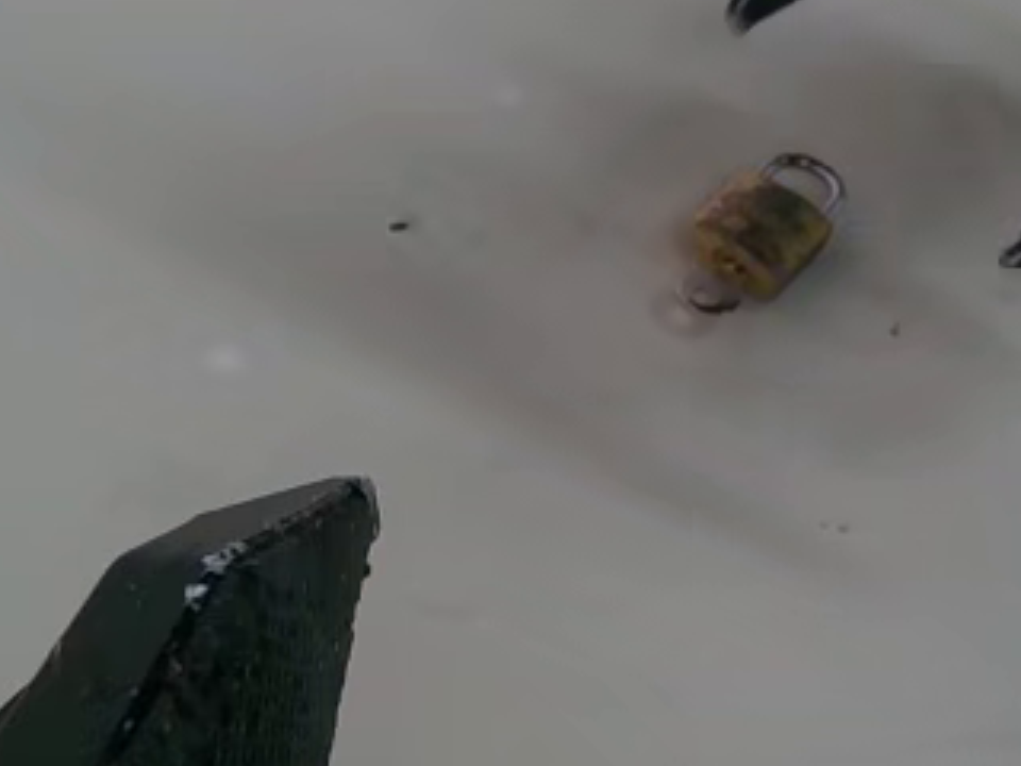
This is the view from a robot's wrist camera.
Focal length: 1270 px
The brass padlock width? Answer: approx. 2.3 centimetres
